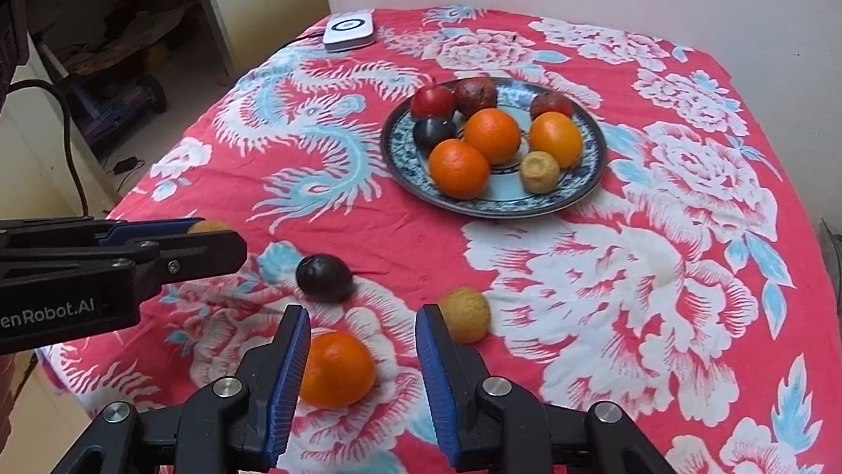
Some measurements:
Prompt: Counting the small tan fruit at pixel (464,308) and the dark fruit at pixel (325,277), how many lie further left in the image than the dark fruit at pixel (325,277): none or one?
[a] none [b] one
Response: a

Prompt: If you sort the small tan fruit at pixel (464,308) and the dark fruit at pixel (325,277) by negative x ascending, which is at index 0, the dark fruit at pixel (325,277) or the small tan fruit at pixel (464,308)?
[a] the small tan fruit [b] the dark fruit
Response: a

